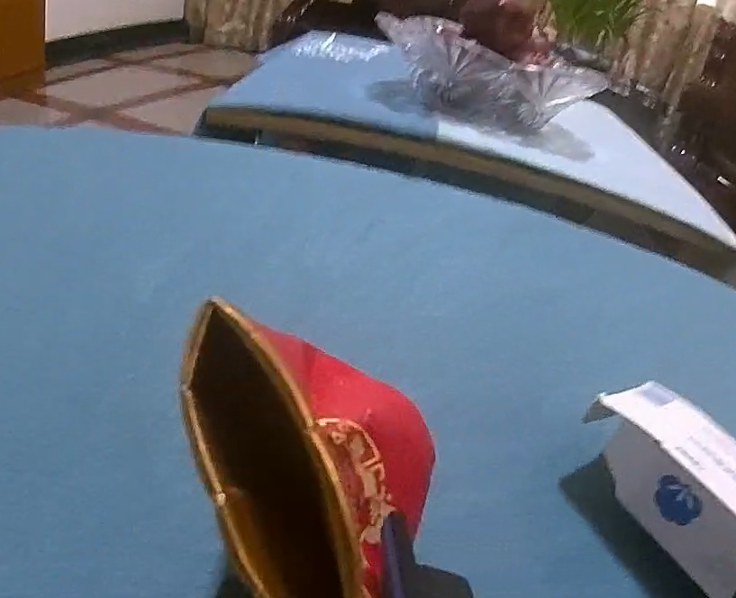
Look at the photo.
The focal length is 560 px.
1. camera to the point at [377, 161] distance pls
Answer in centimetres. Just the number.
49.7
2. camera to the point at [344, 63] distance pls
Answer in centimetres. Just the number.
73.5
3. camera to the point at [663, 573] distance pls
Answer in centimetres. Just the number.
16.3
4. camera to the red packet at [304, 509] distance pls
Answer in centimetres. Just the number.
8.5
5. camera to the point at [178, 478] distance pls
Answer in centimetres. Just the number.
16.4
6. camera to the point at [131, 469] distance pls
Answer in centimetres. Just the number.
16.3
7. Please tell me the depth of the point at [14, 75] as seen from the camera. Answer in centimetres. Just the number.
215.7
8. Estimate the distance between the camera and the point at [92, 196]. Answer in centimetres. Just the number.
30.7
